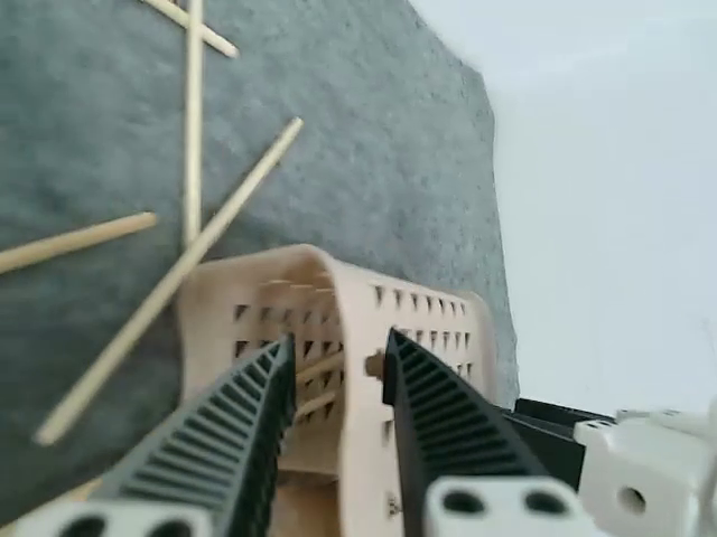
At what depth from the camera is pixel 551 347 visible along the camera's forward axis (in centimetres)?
59.0

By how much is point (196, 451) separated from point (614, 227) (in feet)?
1.901

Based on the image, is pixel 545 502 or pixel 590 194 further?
pixel 590 194

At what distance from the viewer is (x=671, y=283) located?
526mm

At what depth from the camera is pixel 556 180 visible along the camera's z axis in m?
0.607

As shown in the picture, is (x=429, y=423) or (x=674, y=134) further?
(x=674, y=134)

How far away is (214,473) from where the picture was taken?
0.083 meters

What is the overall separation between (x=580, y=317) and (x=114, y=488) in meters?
0.579

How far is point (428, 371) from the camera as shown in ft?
0.366

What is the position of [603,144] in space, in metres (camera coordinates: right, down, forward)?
(0.291, -0.133, 0.578)

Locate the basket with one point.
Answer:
[426,324]

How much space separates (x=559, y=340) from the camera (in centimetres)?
58.5

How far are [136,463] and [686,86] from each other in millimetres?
636

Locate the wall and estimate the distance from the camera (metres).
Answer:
(605, 168), 0.575 metres

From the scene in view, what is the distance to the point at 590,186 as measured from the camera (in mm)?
582

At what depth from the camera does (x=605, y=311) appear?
22.01 inches

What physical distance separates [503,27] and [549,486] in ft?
1.790

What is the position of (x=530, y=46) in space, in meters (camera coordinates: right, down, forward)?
(0.204, -0.239, 0.564)
